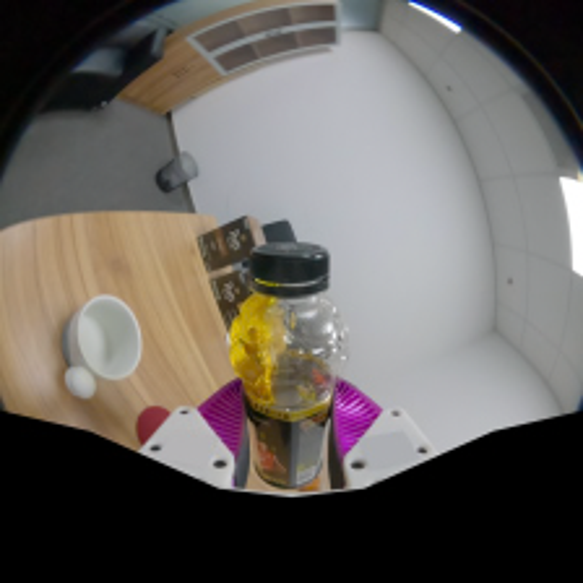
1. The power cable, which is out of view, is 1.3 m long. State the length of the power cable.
The power cable is 1.3 m long.
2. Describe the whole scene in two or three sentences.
A gripper with purple ridged fingers is around a clear plastic bottle with a black cap and a dark label. To the left is a wooden table holding a white cup or bowl, a small white round object and some dark boxes. Behind them are a plain white wall, a grey floor with a bin, and a wooden cabinet with shelves.
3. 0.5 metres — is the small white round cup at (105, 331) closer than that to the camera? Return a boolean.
True
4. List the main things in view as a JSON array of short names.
["clear bottle with black cap", "purple gripper fingers", "wooden table", "white cup or bowl", "small white round object", "dark boxes", "red object", "grey bin", "wooden cabinet with shelves", "white wall"]
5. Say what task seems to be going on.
The gripper seems to be picking up or moving a bottle.
